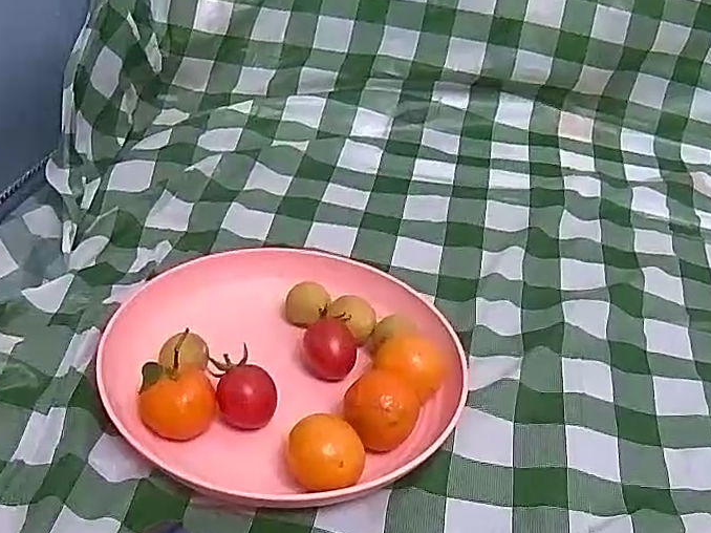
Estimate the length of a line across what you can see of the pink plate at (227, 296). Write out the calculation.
Real size ≈ 19.6 cm
Opposite edges: (98, 377), (466, 377)
Size in the image = 466 - 98 = 368 px
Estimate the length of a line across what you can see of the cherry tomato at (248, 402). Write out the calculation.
Real size ≈ 3.4 cm
Opposite edges: (235, 363), (257, 428)
Size in the image = √((257 - 235)² + (428 - 363)²) = 69 px
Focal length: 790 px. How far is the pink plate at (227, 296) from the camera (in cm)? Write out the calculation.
Depth = focal length · real size / size in the image = 790 · 19.6 / 368 = 42.1 cm
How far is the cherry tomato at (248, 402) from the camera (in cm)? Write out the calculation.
Depth = focal length · real size / size in the image = 790 · 3.4 / 69 = 38.9 cm
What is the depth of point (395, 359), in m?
0.413
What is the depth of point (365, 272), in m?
0.484
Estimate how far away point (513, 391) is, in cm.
44.7
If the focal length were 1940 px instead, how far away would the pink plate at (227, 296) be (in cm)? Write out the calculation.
Depth = focal length · real size / size in the image = 1940 · 19.6 / 368 = 103.3 cm
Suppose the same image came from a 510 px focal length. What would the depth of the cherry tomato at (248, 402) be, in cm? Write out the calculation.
Depth = focal length · real size / size in the image = 510 · 3.4 / 69 = 25.1 cm
